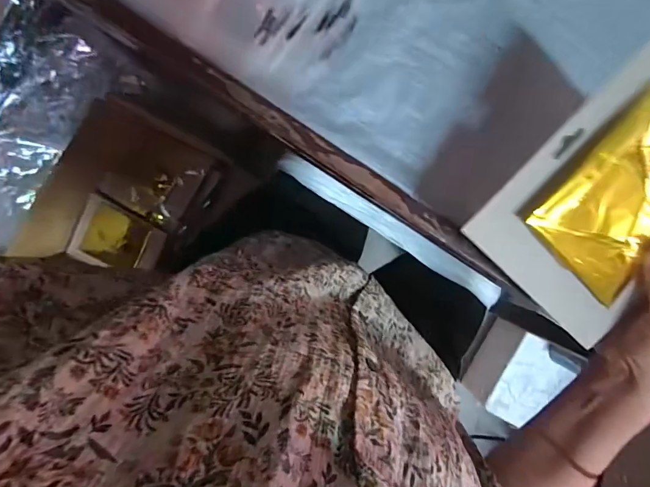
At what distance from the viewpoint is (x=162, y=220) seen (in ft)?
3.014

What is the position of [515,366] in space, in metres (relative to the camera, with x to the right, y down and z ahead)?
(0.495, 0.318, 0.982)

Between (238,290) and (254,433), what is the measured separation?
110mm

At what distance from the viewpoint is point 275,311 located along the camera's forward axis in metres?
0.288

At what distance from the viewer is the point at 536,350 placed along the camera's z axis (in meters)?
0.959

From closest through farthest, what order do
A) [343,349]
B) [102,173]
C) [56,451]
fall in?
1. [56,451]
2. [343,349]
3. [102,173]

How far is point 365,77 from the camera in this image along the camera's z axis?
38.7 centimetres

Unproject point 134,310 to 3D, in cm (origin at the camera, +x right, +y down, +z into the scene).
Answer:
(-10.6, 3.8, 24.0)

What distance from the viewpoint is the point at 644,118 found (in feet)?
0.832

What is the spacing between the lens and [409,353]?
1.372ft

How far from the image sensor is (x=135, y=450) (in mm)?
185

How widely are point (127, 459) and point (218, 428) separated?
0.038m

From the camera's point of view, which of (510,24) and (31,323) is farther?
(510,24)

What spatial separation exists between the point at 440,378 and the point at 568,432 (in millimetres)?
130

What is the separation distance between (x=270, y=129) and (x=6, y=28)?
3.087 feet

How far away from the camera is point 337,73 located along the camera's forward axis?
0.383m

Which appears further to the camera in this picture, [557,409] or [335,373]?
[557,409]

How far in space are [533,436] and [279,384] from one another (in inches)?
11.33

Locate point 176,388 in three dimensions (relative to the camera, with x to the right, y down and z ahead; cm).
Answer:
(-7.5, 7.5, 21.8)

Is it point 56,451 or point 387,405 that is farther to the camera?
point 387,405

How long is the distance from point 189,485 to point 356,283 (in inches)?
10.12

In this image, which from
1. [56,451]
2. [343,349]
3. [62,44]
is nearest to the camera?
[56,451]

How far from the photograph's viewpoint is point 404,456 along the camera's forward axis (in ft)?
0.811
